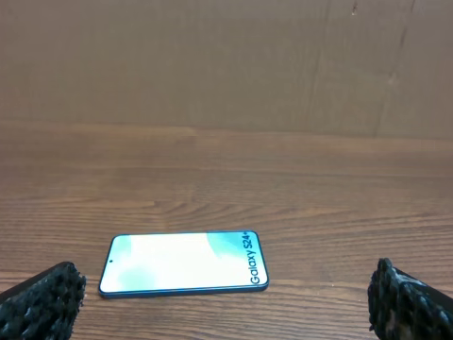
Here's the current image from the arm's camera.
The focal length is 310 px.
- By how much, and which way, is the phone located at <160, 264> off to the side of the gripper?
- Left by 6.7 centimetres.
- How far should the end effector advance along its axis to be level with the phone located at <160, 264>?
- ~15.7 centimetres.
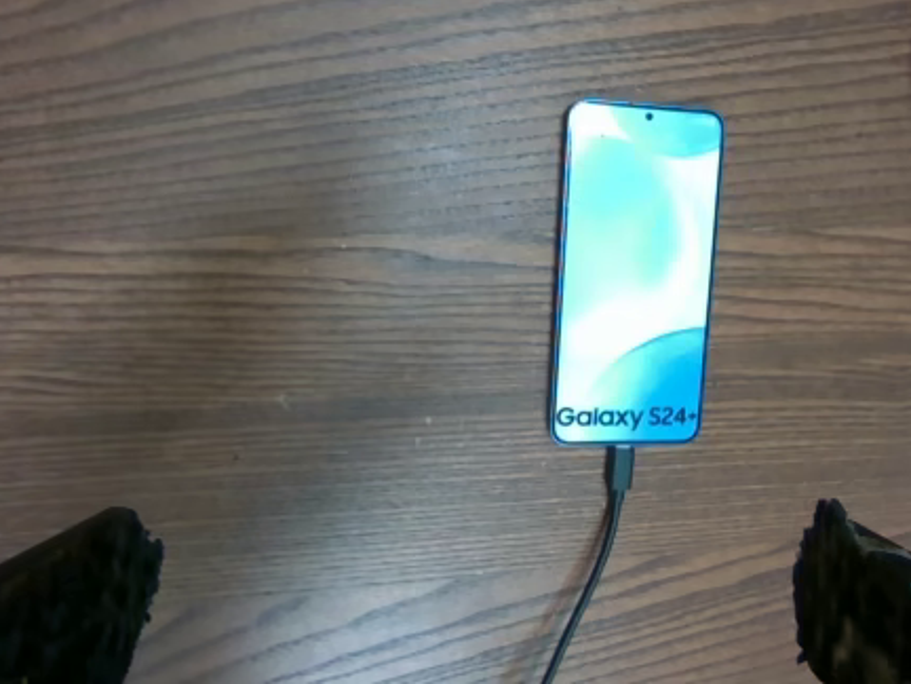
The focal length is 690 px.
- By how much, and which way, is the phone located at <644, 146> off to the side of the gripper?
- Right by 7.2 centimetres.
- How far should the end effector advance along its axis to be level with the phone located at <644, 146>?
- ~24.1 centimetres.
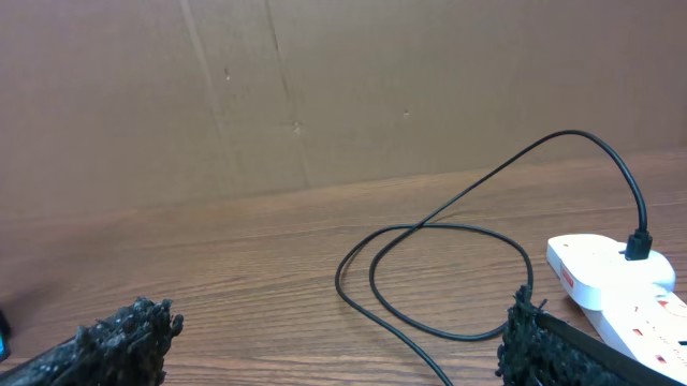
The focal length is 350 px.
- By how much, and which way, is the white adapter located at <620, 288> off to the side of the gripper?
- Right by 21.4 centimetres.
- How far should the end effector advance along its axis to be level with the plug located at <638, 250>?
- ~15.4 centimetres.
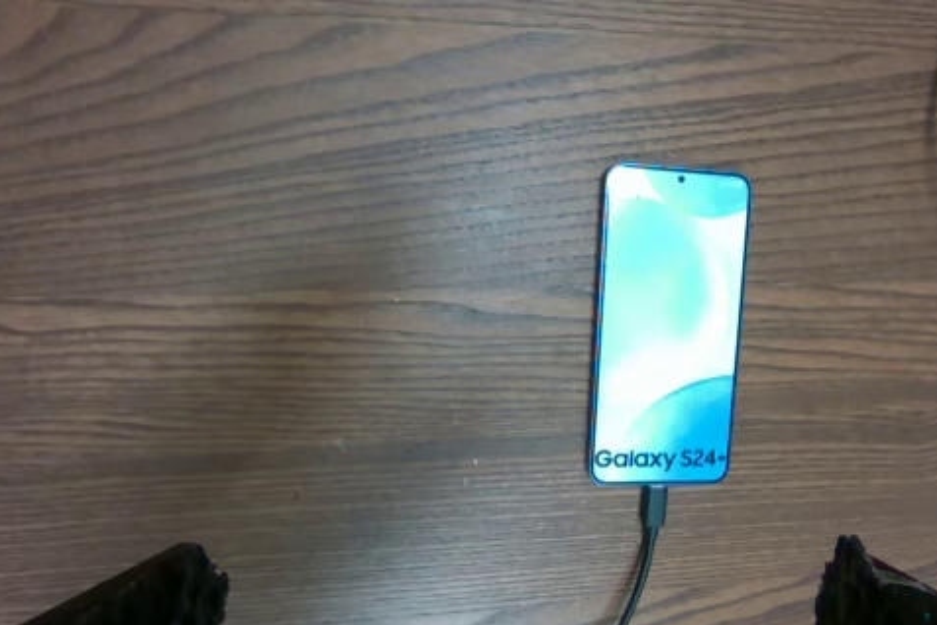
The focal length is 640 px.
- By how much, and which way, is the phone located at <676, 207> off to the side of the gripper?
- Right by 7.2 centimetres.
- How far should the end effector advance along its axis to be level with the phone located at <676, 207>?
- ~24.1 centimetres.
